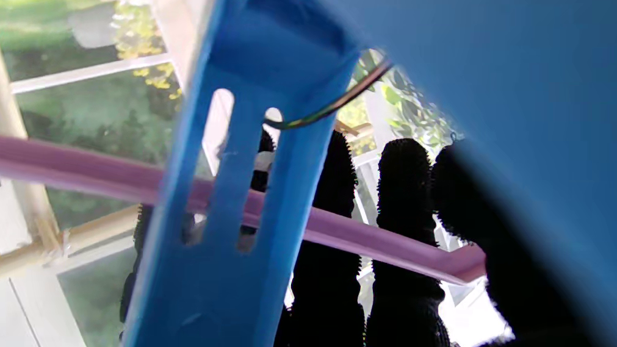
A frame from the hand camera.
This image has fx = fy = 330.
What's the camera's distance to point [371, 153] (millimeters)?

621 millimeters.

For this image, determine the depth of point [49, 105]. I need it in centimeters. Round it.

43 centimeters.

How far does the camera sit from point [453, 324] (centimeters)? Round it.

64 centimeters.

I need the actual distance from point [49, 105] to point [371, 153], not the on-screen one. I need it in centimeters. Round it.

48 centimeters.

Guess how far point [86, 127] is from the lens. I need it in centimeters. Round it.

44 centimeters.

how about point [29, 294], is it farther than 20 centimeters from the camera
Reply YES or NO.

YES.

